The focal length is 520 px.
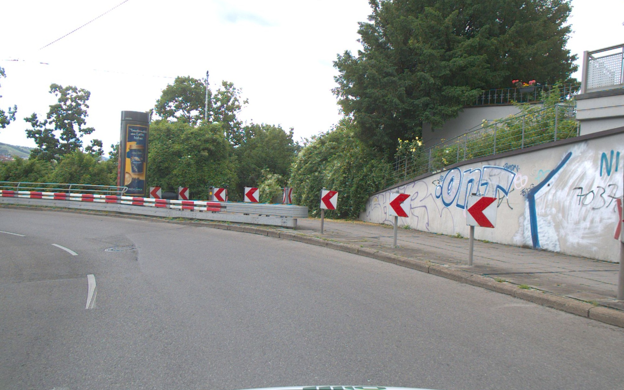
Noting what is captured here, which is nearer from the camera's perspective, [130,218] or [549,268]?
[549,268]

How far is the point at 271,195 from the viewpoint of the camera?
103ft

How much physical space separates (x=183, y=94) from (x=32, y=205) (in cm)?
2000

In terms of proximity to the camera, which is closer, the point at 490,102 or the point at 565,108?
the point at 565,108

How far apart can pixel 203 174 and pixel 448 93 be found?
742 inches

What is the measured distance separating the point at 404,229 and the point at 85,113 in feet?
106

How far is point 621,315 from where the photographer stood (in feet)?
19.5

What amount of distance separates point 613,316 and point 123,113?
25.3 meters

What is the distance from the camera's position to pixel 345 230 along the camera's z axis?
16.2 m

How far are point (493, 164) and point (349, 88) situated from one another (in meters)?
8.22

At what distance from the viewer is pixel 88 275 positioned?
9.66 metres

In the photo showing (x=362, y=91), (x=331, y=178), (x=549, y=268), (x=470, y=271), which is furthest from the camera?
(x=331, y=178)

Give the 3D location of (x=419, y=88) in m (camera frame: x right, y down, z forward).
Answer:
(3.76, -3.60, 19.25)

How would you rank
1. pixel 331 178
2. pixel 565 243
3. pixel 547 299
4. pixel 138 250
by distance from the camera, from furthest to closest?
1. pixel 331 178
2. pixel 138 250
3. pixel 565 243
4. pixel 547 299

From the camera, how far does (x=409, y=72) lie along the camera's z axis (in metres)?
19.1

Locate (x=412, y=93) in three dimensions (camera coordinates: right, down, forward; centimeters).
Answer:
(367, -364, 2027)

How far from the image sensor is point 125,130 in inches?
1059

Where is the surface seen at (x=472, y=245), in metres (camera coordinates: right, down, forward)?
(3.80, 1.25, 12.80)

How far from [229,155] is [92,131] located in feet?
42.6

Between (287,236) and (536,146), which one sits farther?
(287,236)

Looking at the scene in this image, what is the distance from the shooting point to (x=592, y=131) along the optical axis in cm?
1211

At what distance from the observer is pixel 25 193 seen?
92.0 feet

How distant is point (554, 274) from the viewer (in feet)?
28.4
